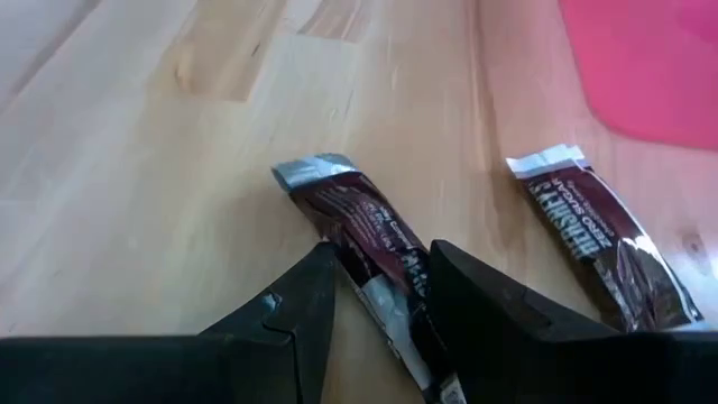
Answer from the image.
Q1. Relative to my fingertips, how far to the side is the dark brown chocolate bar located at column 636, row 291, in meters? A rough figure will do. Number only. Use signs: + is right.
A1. +0.07

